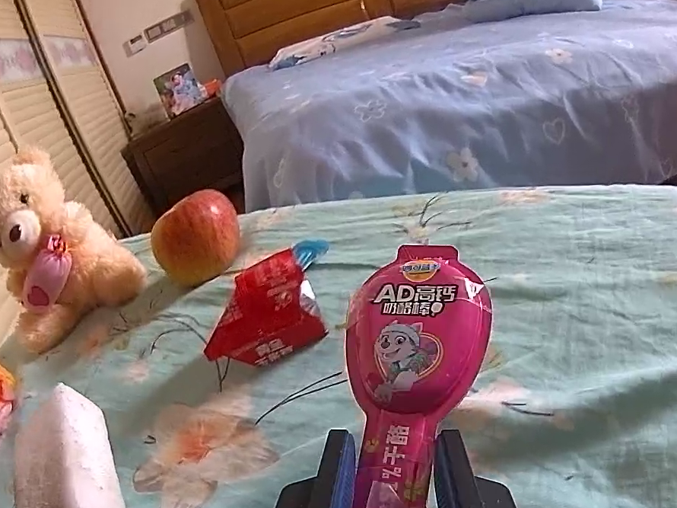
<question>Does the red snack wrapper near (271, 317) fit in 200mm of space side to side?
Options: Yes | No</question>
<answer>Yes</answer>
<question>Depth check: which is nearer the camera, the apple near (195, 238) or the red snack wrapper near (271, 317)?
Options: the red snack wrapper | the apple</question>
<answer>the red snack wrapper</answer>
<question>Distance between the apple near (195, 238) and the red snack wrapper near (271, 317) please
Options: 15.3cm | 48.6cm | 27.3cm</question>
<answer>15.3cm</answer>
